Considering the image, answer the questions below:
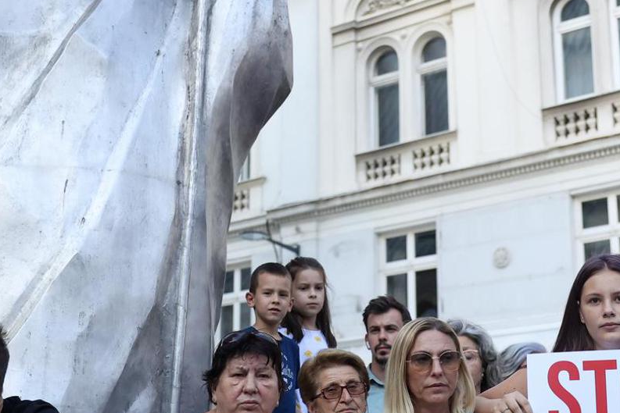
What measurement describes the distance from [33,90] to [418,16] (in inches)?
652

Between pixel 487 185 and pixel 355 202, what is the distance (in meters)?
2.44

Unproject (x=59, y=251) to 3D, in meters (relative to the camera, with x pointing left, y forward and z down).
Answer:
(0.74, 3.45, 0.13)

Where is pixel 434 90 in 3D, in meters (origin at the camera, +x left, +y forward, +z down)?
(-2.02, 19.54, -1.90)

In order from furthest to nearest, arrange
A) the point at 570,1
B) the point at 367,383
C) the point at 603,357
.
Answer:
the point at 570,1 → the point at 367,383 → the point at 603,357

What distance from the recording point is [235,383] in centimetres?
323

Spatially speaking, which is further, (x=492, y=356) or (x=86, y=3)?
(x=492, y=356)

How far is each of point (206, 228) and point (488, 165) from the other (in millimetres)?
14578

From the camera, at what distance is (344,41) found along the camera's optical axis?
20.7 m

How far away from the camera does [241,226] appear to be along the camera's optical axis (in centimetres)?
2104

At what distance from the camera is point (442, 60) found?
1936 centimetres

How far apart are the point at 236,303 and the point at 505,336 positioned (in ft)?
19.2

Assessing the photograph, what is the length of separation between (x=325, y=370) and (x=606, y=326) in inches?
48.9

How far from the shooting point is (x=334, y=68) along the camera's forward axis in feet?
67.8

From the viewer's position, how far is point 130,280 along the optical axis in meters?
3.50

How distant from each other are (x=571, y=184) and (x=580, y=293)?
557 inches

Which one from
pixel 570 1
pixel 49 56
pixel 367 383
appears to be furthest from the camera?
pixel 570 1

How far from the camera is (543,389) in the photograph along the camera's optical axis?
323 centimetres

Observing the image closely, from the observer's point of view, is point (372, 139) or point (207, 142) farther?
point (372, 139)

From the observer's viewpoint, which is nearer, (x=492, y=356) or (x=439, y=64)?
(x=492, y=356)

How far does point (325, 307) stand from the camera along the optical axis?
18.2 feet

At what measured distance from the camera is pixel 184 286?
3583mm

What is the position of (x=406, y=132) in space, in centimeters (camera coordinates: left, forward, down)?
(-157, 1945, -121)
